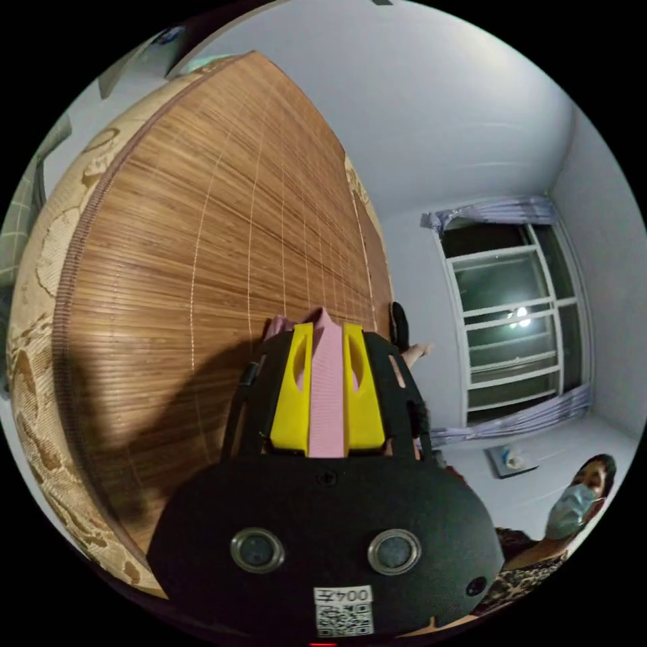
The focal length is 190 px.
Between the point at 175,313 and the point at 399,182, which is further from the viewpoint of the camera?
the point at 399,182

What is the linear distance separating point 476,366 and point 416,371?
79.0 cm

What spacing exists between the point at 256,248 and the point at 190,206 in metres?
0.10

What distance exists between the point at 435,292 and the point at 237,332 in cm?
235.3

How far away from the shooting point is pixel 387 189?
1.85 m

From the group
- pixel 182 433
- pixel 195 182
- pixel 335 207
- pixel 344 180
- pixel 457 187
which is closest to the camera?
pixel 182 433

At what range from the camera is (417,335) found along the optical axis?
2.06 m

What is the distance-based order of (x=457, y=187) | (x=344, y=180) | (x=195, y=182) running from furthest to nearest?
1. (x=457, y=187)
2. (x=344, y=180)
3. (x=195, y=182)

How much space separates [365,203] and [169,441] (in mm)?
1456

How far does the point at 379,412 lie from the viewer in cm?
7.1

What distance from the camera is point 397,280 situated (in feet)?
7.28

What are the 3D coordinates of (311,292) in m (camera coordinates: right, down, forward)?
(-0.024, -0.069, 0.350)

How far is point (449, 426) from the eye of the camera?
5.846 feet

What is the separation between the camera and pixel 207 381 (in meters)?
0.15

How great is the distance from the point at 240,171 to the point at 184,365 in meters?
0.27

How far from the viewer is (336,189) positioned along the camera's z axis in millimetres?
611

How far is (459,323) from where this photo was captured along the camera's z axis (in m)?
1.88

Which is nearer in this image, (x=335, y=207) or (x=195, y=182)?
(x=195, y=182)

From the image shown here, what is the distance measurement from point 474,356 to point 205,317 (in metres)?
2.56

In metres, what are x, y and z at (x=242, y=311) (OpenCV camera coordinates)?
(-0.093, -0.020, 0.203)

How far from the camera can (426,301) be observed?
2.06 m

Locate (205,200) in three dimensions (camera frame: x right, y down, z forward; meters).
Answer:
(-0.133, -0.142, 0.157)
